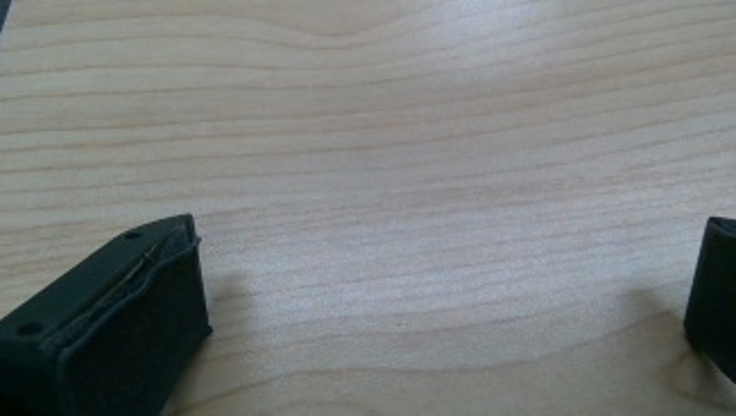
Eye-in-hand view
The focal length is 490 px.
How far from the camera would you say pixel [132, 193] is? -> 4 inches
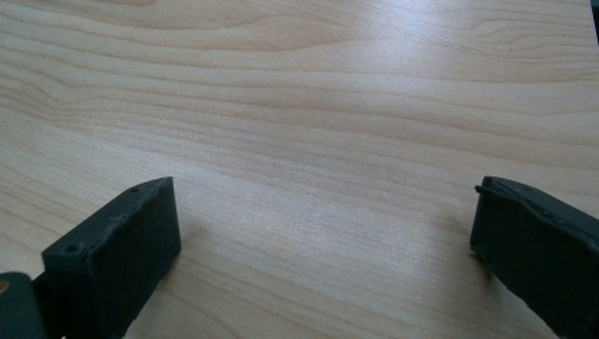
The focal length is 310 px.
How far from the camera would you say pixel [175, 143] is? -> 5 inches
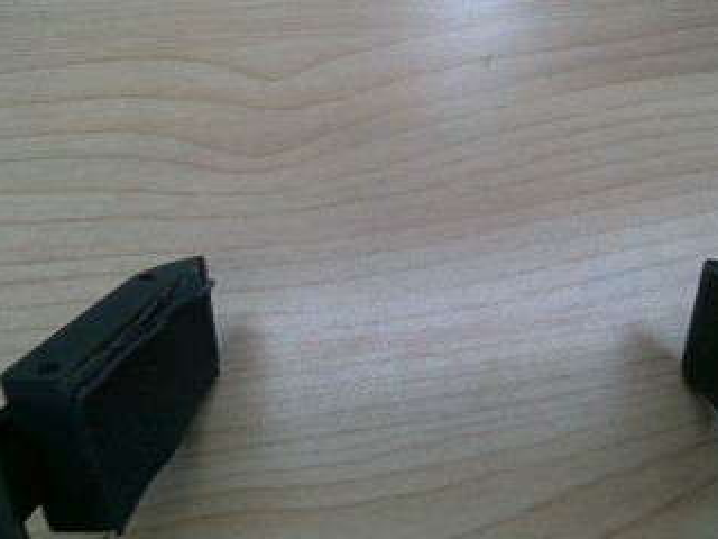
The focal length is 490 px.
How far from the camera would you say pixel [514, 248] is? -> 4 inches
